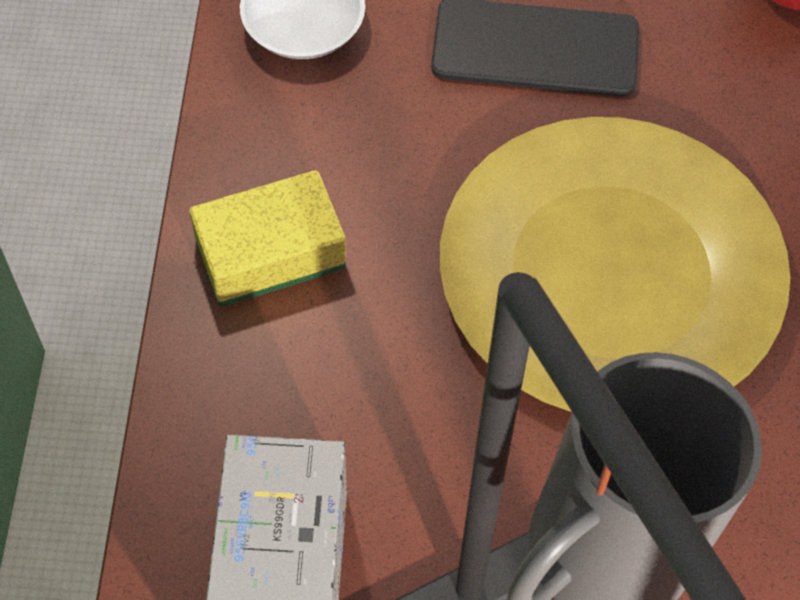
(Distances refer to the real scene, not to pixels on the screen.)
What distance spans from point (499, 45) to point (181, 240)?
10.62 inches

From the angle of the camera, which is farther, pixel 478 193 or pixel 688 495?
pixel 478 193

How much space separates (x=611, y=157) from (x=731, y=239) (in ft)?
0.33

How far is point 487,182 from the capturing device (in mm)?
1015

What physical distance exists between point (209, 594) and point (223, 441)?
0.482 ft

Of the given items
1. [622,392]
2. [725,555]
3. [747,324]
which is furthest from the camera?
[747,324]

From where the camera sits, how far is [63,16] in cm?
223.2

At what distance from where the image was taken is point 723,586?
505 millimetres

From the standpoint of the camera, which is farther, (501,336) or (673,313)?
(673,313)

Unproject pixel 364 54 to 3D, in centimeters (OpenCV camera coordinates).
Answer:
(-2.6, -17.7, 108.4)

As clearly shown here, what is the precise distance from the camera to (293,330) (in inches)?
38.41

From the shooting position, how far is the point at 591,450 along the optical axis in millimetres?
678

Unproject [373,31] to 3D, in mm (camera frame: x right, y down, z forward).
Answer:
(-19, -195, 1094)

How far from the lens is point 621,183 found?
1028 mm

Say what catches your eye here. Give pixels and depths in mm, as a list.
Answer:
- phone [536, 47]: 1079 mm
- plate [620, 246]: 1005 mm

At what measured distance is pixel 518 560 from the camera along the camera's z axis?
890 mm

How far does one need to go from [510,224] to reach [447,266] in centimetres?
5.8

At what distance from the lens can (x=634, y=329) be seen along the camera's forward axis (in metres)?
0.97
